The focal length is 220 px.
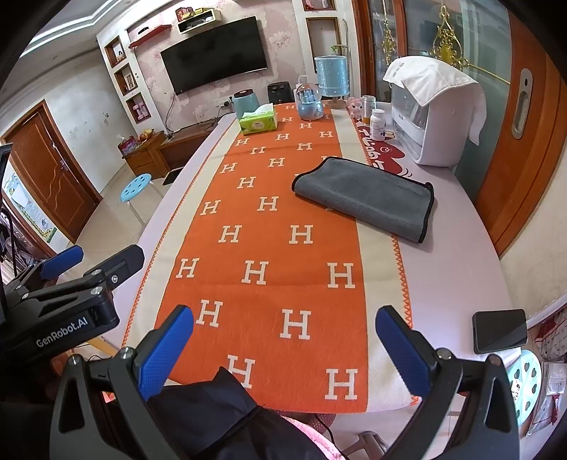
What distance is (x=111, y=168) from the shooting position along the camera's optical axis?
2.60m

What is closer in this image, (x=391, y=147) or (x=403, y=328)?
(x=403, y=328)

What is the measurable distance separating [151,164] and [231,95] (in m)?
1.24

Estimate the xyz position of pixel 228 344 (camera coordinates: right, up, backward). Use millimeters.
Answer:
(-87, -158, -306)

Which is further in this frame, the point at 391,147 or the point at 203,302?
the point at 391,147

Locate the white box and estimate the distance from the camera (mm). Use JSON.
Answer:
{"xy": [425, 117], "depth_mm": 372}

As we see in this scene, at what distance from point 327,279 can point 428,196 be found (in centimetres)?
30.8

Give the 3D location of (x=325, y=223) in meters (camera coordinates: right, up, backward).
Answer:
(0.082, 0.039, -0.420)

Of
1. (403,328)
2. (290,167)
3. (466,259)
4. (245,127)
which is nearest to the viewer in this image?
(403,328)

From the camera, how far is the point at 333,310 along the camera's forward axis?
314 mm

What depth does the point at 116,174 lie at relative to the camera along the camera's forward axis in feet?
8.89

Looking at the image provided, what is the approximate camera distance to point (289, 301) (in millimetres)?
336

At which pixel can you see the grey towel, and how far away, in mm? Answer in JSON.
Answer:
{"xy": [369, 196], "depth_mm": 425}

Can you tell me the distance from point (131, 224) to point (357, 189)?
7.360 feet

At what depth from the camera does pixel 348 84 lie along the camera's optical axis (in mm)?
720

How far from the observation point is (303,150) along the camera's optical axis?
1.998 ft

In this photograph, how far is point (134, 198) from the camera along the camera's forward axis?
213.0cm

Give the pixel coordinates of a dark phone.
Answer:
(500,331)

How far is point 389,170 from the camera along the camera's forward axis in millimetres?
497

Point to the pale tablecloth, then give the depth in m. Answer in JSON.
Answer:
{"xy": [461, 255], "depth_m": 0.319}

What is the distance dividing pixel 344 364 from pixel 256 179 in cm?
47.2
